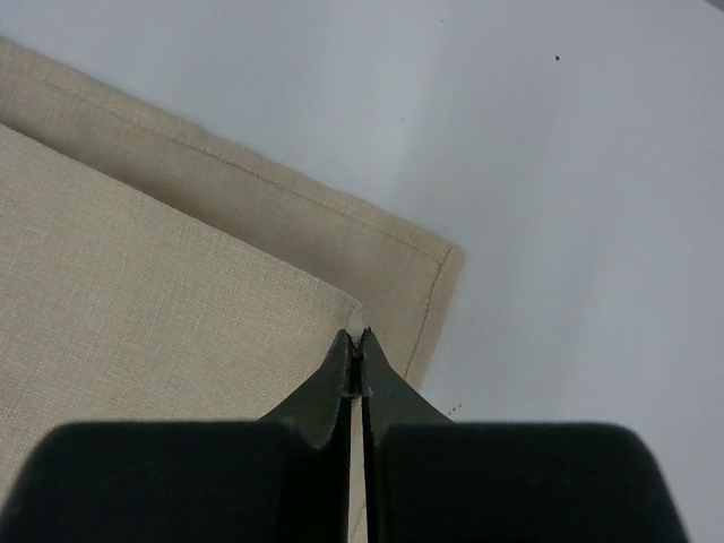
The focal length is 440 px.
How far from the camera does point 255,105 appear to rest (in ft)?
0.680

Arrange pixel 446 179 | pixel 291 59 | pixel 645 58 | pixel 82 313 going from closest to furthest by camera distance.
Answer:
pixel 82 313, pixel 291 59, pixel 446 179, pixel 645 58

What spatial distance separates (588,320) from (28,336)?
28.5cm

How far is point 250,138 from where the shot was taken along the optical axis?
8.15 inches

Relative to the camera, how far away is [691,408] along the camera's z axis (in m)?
0.282

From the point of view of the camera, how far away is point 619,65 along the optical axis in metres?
0.260

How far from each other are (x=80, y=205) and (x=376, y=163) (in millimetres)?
135

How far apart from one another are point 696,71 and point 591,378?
0.668ft

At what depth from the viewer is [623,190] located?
0.863 feet

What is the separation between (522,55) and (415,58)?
6.4 centimetres

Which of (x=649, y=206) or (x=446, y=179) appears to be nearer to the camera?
(x=446, y=179)

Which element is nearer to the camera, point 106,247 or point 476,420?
point 106,247

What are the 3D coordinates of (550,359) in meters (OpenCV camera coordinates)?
(0.109, 0.050, 0.253)

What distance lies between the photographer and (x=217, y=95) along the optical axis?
0.666ft

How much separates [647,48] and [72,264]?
33.5cm

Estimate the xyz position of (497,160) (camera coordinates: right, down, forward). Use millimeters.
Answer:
(75, -61, 241)

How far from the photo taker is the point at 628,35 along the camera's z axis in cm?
26.1

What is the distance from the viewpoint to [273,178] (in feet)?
0.688

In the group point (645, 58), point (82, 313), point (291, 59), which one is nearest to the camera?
point (82, 313)

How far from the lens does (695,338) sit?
0.922 feet

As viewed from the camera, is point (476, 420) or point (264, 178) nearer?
point (264, 178)

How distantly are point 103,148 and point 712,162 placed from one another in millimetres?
350

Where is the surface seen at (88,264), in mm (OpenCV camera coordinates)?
(-117, -4, 190)
